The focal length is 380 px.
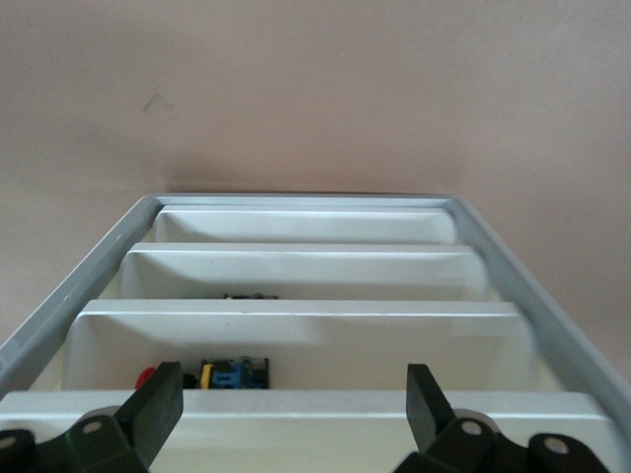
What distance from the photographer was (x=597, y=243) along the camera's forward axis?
370 mm

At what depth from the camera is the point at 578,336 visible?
0.189 metres

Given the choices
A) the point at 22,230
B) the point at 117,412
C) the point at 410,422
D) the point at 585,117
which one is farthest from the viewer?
the point at 22,230

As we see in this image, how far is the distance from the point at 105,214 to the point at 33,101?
0.106 meters

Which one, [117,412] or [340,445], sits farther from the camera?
[340,445]

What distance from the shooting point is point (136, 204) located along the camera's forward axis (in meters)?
0.319

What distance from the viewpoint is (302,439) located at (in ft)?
0.539

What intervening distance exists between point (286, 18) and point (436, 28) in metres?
0.110

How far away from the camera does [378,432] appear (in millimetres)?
162

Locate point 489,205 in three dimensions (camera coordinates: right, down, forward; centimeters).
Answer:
(15.7, -3.3, 35.1)

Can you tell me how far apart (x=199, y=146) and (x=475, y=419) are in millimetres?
292

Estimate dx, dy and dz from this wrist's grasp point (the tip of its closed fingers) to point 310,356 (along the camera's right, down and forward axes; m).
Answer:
(0.005, 0.007, 0.065)

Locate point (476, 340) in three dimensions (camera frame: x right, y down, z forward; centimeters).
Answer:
(9.2, 5.8, 22.2)

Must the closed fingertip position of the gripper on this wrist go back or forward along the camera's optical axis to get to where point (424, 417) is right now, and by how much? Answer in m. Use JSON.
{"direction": "back", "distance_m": 0.038}

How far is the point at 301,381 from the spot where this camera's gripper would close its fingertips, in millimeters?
82

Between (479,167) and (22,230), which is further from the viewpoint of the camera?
(22,230)

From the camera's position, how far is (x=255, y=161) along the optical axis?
330mm

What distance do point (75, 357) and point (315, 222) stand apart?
19.7 cm

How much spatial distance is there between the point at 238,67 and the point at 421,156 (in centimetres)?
16.6

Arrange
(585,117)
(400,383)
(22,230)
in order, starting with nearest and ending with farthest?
(400,383), (585,117), (22,230)

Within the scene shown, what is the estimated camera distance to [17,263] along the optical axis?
388 mm

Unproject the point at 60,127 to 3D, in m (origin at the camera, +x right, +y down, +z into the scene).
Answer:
(-0.216, -0.095, 0.317)

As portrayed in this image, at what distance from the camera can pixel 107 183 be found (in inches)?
13.46

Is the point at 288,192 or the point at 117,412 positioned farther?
the point at 288,192

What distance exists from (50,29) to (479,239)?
14.01 inches

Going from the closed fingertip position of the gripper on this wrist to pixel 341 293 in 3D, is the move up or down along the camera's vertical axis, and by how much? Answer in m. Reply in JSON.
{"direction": "up", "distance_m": 0.022}

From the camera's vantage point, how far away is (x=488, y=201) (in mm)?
348
